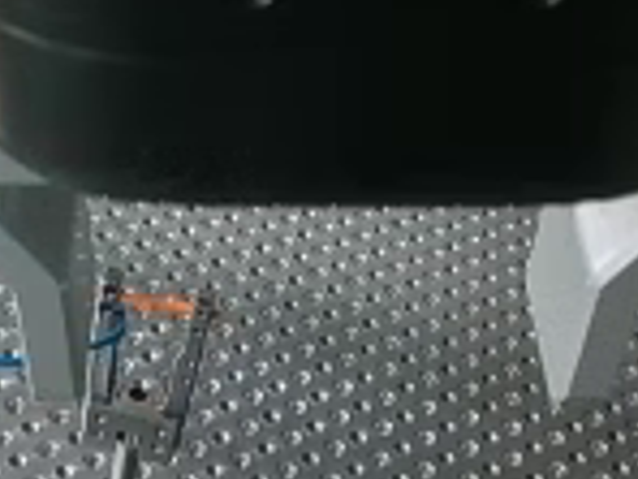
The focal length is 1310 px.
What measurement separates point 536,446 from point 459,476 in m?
0.047

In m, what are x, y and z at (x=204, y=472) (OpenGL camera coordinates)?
(-0.048, -0.099, -0.551)

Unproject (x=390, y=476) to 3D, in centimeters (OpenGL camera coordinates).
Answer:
(3.1, -10.4, -57.3)

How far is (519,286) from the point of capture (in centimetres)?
70.3

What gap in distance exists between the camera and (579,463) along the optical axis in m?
0.607

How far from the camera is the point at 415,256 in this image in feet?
2.312

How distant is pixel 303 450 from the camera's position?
0.573 meters

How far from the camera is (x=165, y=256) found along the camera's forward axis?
66.1 cm

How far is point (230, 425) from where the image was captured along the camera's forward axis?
1.890 ft

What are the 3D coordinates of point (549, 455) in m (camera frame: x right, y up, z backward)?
(0.105, -0.098, -0.606)

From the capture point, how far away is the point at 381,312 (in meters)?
0.661

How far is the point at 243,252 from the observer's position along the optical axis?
2.222 feet

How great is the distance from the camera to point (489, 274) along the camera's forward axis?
707 mm
